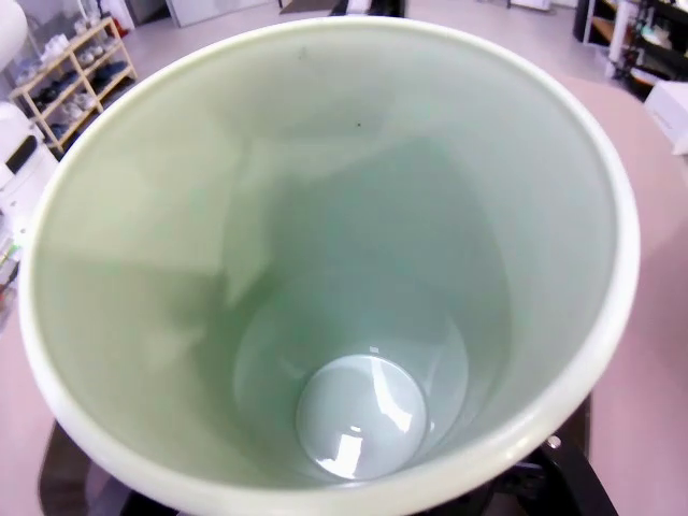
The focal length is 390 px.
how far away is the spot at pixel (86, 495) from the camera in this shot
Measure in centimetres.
Around 17.0 centimetres.
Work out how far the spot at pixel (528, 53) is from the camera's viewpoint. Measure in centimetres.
Around 203.0 centimetres.
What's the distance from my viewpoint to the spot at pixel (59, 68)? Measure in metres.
Roughly 1.968 metres from the viewpoint.
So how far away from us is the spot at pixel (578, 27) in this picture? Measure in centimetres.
The depth is 206.1 centimetres.
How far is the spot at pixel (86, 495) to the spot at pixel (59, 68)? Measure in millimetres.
3055 millimetres or so.
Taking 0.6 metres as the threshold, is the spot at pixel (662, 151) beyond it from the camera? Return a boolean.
false
